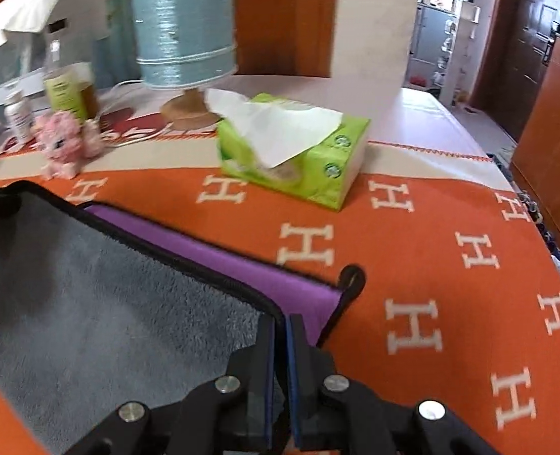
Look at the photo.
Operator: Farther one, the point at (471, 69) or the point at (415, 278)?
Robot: The point at (471, 69) lies farther out.
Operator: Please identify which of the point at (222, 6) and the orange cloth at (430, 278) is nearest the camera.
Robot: The orange cloth at (430, 278), it seems.
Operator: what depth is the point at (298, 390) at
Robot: About 7.3 centimeters.
